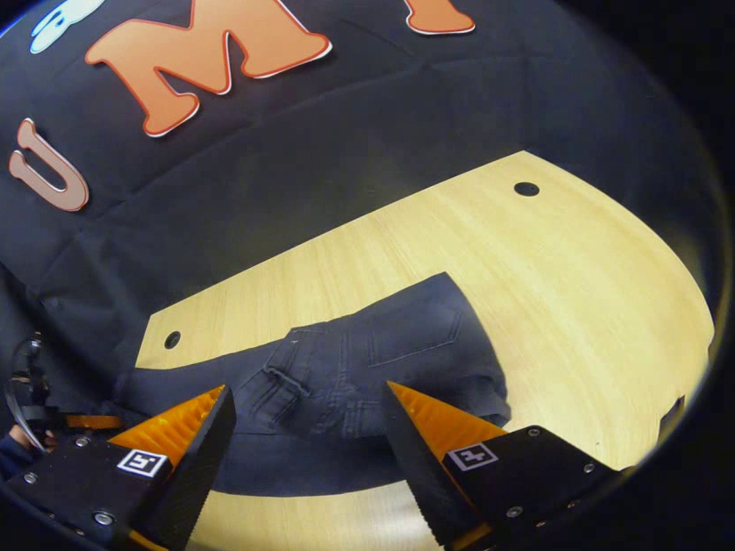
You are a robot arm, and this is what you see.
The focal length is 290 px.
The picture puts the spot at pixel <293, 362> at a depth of 0.365 metres.
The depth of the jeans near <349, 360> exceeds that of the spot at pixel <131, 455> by 0.301 metres.
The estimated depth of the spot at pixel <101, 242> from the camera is 0.457 metres.
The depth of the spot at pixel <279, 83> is 0.336 metres.
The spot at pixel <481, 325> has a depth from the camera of 0.340 metres.
